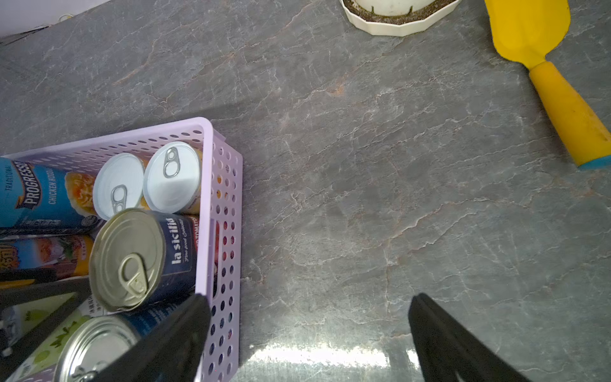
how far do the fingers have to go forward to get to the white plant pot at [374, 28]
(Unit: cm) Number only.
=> 25.5
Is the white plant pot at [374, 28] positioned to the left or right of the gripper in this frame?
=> right
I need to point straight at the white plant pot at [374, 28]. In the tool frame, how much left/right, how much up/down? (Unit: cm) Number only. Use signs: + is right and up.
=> 8.1, 13.2
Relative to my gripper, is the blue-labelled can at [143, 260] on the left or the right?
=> left
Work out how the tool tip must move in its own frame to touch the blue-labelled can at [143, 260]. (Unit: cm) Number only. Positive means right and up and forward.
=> -12.8, -3.4, 6.1
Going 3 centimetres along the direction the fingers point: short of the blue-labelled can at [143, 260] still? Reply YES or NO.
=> YES.
